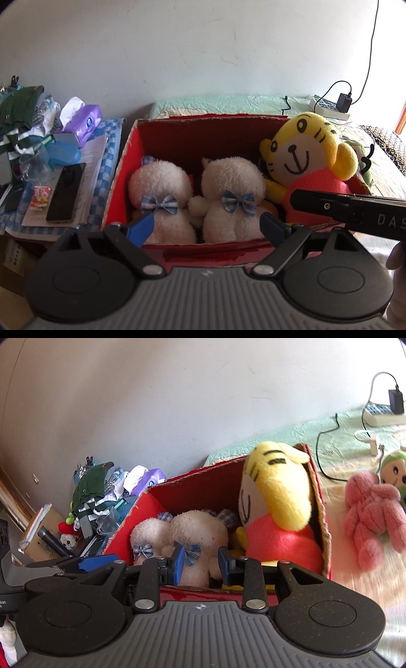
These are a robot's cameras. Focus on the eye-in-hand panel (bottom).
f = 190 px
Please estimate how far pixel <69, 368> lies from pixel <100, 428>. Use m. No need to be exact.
0.36 meters
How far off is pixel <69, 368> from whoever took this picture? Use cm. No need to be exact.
52 centimeters
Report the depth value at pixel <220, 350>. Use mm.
439 millimeters
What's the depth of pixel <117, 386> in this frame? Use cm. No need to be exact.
58 centimeters
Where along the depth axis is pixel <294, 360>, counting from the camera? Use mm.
400 millimeters
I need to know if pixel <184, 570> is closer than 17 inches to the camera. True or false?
true
